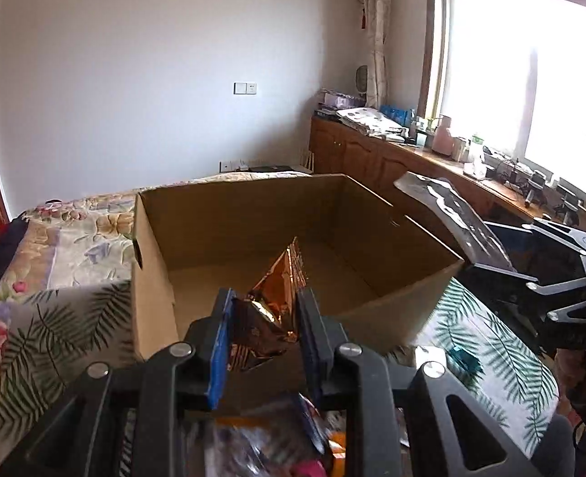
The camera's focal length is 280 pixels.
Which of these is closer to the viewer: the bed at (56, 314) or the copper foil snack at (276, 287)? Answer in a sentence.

Comparing how far the bed at (56, 314) and the copper foil snack at (276, 287) are from the camera, the nearer is the copper foil snack.

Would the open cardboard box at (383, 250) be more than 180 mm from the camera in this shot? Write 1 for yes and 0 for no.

1

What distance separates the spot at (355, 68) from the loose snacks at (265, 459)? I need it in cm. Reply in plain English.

Straight-line distance, the spot at (355, 68) to the loose snacks at (265, 459): 258.6 cm.

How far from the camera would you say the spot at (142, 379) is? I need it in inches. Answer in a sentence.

The camera is separated from the spot at (142, 379) by 2.4 in.

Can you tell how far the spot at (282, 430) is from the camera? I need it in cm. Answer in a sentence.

From the viewpoint of this photo, the spot at (282, 430) is 21.1 cm away.

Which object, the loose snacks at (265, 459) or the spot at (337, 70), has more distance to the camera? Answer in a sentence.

Looking at the loose snacks at (265, 459) and the spot at (337, 70), the one further back is the spot at (337, 70).

